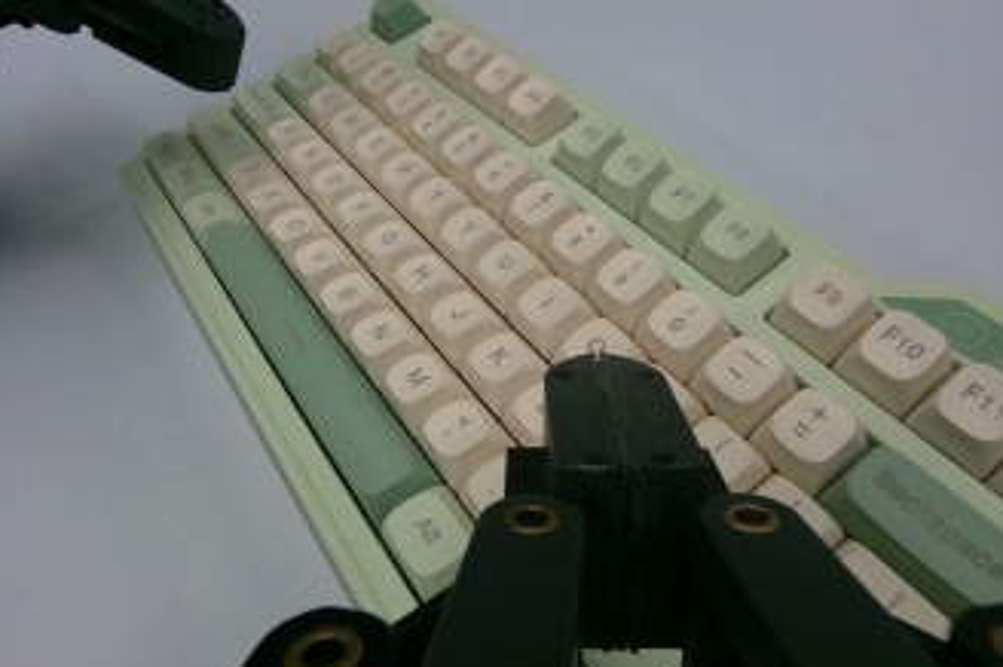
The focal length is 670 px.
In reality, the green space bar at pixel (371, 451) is 17 mm wide.
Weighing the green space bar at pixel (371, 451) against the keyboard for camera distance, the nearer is the green space bar.
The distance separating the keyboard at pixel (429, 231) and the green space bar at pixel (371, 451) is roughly 73 mm.
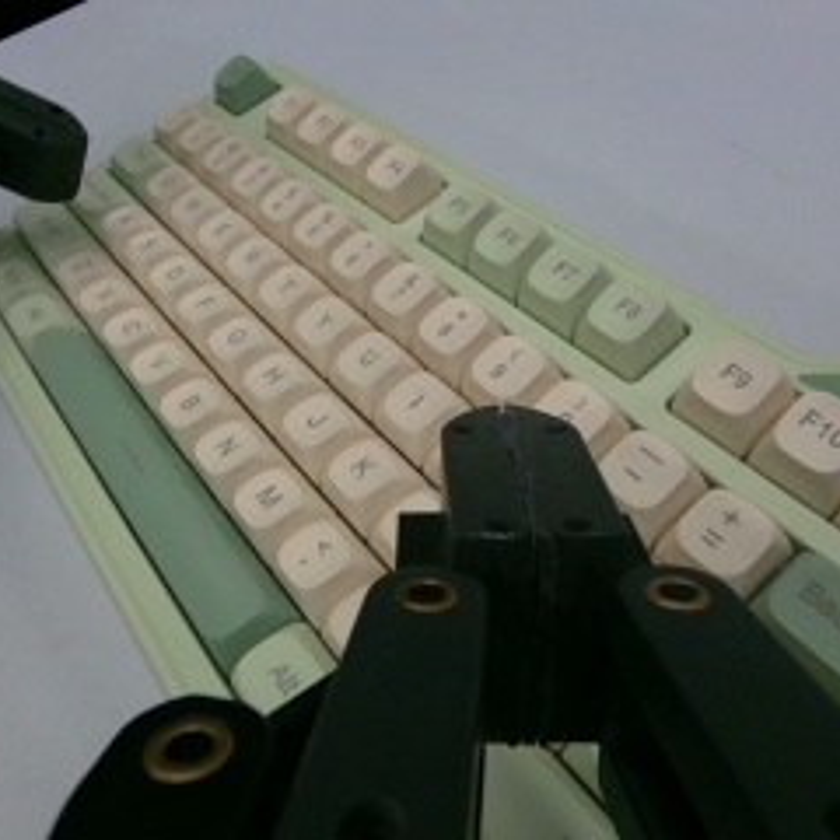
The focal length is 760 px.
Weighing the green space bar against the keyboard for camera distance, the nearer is the green space bar.
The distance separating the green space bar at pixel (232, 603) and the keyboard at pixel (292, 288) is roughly 86 mm.
